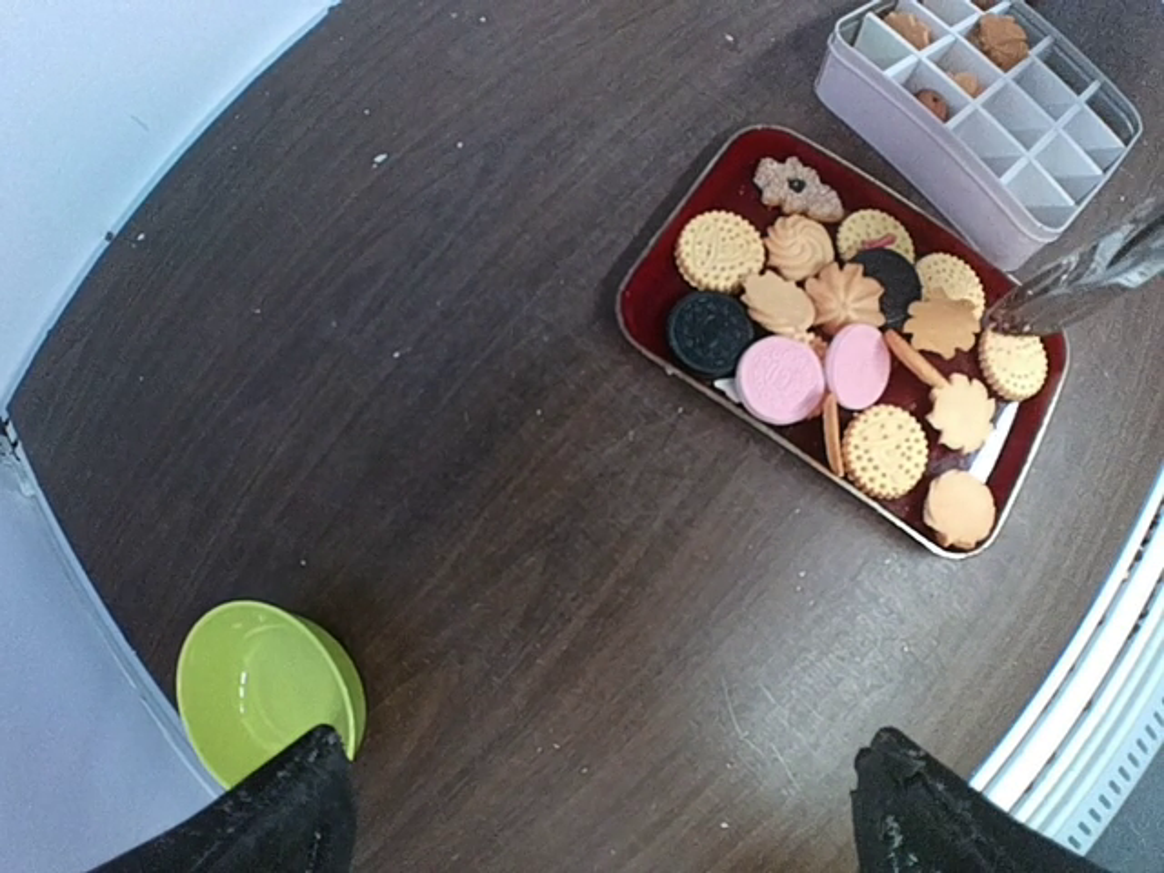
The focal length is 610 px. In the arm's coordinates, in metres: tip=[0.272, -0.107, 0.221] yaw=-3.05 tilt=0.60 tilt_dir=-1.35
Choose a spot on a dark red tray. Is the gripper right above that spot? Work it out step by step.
Dark red tray: at (652, 286)
Going straight down, the gripper lands at: (639, 630)
Error right in the picture ≈ 0.008 m
Error up in the picture ≈ 0.180 m
Picture right, in the arm's axes = (cos(yaw), sin(yaw)) = (cos(-3.05), sin(-3.05)) = (-0.996, -0.091)
Picture up, in the arm's axes = (-sin(yaw), cos(yaw)) = (0.091, -0.996)
Move = error right × picture right + error up × picture up = 0.008 × (-0.996, -0.091) + 0.180 × (0.091, -0.996) = (0.008, -0.180) m
New position = tip + move = (0.272, -0.107) + (0.008, -0.180) = (0.280, -0.287) m
Distance to move = √(0.008² + (-0.180)²) = 0.180 m
Lined up (within 0.02 m)? 0.180 ≥ 0.02, so no
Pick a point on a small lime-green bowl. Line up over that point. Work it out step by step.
Small lime-green bowl: at (264, 677)
Going straight down, the gripper lands at: (639, 630)
Error right in the picture ≈ -0.208 m
Error up in the picture ≈ -0.039 m
Picture right, in the arm's axes = (cos(yaw), sin(yaw)) = (cos(-3.05), sin(-3.05)) = (-0.996, -0.091)
Picture up, in the arm's axes = (-sin(yaw), cos(yaw)) = (0.091, -0.996)
Move = error right × picture right + error up × picture up = -0.208 × (-0.996, -0.091) + (-0.039) × (0.091, -0.996) = (0.204, 0.058) m
New position = tip + move = (0.272, -0.107) + (0.204, 0.058) = (0.476, -0.049) m
Distance to move = √(0.204² + 0.058²) = 0.212 m
Lined up before moving (within 0.02 m)? 0.212 ≥ 0.02, so no
